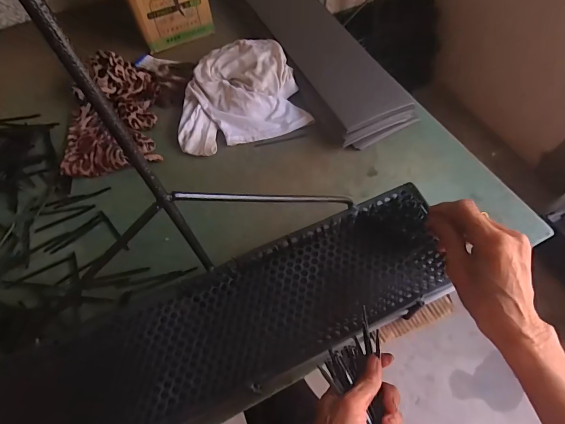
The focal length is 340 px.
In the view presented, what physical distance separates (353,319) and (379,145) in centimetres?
34.8

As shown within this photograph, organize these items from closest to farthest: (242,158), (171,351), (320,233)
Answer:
(171,351) < (320,233) < (242,158)

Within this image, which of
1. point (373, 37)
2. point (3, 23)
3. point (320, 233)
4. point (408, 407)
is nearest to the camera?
point (320, 233)

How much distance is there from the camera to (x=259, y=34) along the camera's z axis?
0.952m

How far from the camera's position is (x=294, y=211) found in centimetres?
58.8

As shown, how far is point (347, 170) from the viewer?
606mm

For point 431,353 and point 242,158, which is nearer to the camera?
point 242,158

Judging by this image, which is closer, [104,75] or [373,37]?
[104,75]

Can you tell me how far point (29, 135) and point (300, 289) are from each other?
1.951 ft

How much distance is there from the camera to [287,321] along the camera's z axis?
410 mm

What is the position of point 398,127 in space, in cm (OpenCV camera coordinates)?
(22.1, -16.0, 65.2)

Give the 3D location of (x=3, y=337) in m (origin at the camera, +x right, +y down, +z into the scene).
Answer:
(-0.388, 0.175, 0.479)

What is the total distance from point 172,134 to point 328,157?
11.65 inches

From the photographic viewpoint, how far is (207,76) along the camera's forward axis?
0.684 m

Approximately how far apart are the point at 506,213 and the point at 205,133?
1.774ft

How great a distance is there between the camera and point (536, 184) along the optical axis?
1.339 m

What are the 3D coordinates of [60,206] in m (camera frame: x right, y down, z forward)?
(-0.378, -0.009, 0.586)

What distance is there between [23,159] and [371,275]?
64.8cm

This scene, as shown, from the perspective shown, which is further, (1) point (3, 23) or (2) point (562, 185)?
(2) point (562, 185)

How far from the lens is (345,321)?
41.2 centimetres

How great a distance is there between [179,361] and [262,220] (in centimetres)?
25.2

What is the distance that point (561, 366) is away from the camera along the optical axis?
11.22 inches

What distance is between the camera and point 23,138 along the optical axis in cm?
64.4
